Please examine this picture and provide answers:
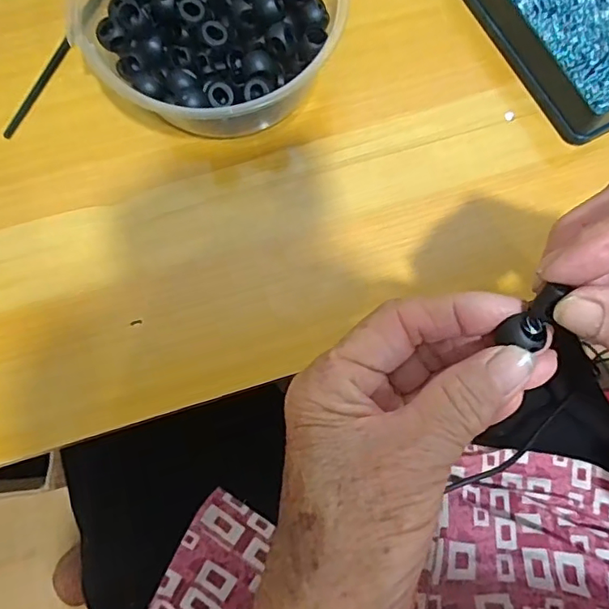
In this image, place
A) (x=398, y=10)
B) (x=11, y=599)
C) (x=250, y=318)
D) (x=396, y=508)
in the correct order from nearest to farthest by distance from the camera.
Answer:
(x=396, y=508) → (x=250, y=318) → (x=398, y=10) → (x=11, y=599)

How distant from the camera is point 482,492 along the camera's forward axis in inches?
12.82

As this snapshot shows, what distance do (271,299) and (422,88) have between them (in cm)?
15.9

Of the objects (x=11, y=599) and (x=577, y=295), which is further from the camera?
(x=11, y=599)

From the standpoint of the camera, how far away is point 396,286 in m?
0.29

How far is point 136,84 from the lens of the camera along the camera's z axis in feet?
0.96

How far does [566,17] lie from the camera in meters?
0.31

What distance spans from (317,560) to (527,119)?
0.27 m

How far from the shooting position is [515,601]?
25.5cm

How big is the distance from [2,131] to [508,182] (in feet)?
0.99

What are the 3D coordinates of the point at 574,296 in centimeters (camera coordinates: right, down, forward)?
(8.7, -0.3, 16.6)

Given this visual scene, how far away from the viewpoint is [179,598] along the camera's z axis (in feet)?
1.10

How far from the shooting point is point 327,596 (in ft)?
0.53

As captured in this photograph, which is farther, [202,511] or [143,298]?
[202,511]

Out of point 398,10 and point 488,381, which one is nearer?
point 488,381

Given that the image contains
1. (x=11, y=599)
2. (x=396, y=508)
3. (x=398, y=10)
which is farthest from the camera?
(x=11, y=599)

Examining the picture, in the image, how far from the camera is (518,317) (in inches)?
7.28

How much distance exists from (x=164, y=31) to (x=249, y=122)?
0.07 meters

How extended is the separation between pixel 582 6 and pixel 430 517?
31.1 centimetres

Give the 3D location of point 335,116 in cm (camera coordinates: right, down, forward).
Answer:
(1.9, -11.4, 31.8)

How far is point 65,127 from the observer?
0.33m

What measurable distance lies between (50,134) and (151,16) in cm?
9.3

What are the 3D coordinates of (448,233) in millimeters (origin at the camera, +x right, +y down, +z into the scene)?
(82, -41, 298)
